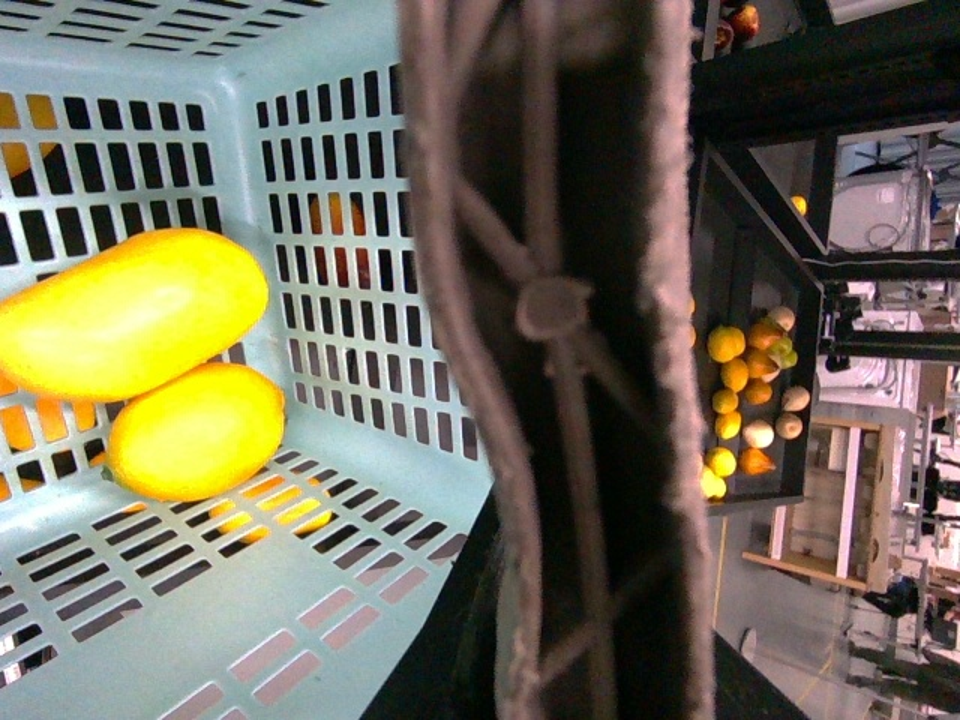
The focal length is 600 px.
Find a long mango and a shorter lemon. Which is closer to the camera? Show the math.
Long mango: pixel (128, 306), depth ≈ 23.8 cm
Shorter lemon: pixel (195, 434), depth ≈ 27.8 cm
Depths: 23.8 < 27.8
Answer: long mango
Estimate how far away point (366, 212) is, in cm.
28.2
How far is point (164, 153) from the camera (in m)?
0.285
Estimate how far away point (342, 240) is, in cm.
29.7
